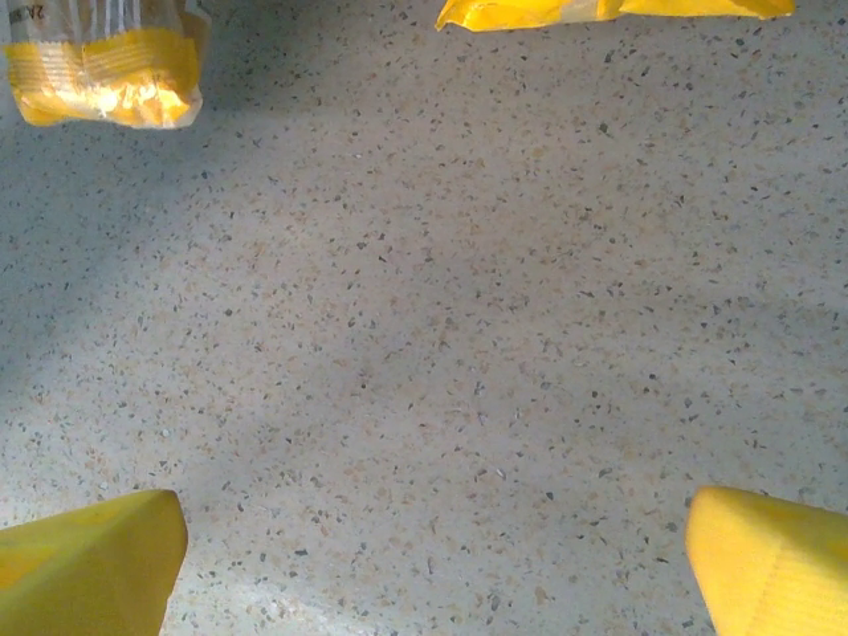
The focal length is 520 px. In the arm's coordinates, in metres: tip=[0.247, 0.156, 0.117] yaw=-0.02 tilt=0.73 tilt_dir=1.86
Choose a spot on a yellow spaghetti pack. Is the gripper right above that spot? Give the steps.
Yellow spaghetti pack: pixel (107, 60)
Going straight down, the gripper lands at: (509, 477)
Error right in the image ≈ -0.106 m
Error up in the image ≈ 0.130 m
Image right, in the arm's axes = (cos(yaw), sin(yaw)) = (cos(-0.02), sin(-0.02)) = (1.000, -0.020)
Image up, in the arm's axes = (-sin(yaw), cos(yaw)) = (0.020, 1.000)
Move = error right · image right + error up · image up = -0.106 · (1.000, -0.020) + 0.130 · (0.020, 1.000) = (-0.103, 0.132) m
New position = tip + move = (0.247, 0.156) + (-0.103, 0.132) = (0.144, 0.288) m
Distance to move = √((-0.103)² + 0.132²) = 0.167 m
Lined up (within 0.02 m)? 0.167 ≥ 0.02, so no
